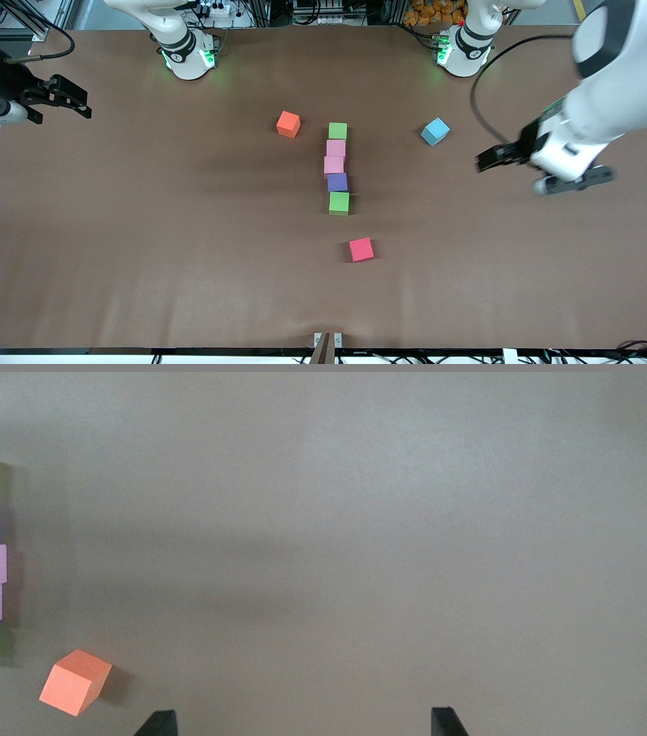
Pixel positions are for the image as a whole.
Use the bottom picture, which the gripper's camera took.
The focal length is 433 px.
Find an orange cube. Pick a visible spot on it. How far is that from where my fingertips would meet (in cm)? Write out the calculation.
Where the fingertips would meet: at (306, 714), depth ≈ 16.4 cm
Orange cube: at (77, 683), depth ≈ 62.9 cm
Ahead = object depth - fingertip depth = 62.9 - 16.4 = 46.5 cm
Right of the fingertips ≈ -36.8 cm
Down from the fingertips ≈ 12.6 cm
Straight-line distance = √(ahead² + right² + down²) = √(46.5² + (-36.8)² + 12.6²) = 60.6 cm
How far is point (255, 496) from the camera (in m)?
0.633
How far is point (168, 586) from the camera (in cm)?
66.0
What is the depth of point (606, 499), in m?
0.622
